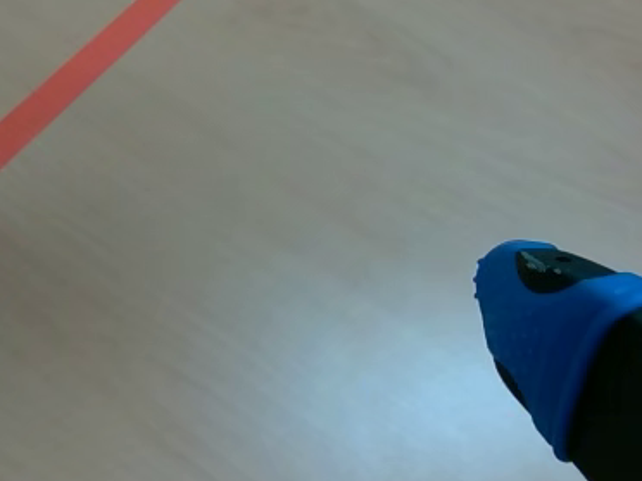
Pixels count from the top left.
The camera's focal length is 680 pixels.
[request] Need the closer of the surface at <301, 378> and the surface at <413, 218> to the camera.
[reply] surface at <301, 378>
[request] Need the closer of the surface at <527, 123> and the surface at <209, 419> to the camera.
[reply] surface at <209, 419>
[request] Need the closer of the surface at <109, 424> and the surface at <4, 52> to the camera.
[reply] surface at <109, 424>
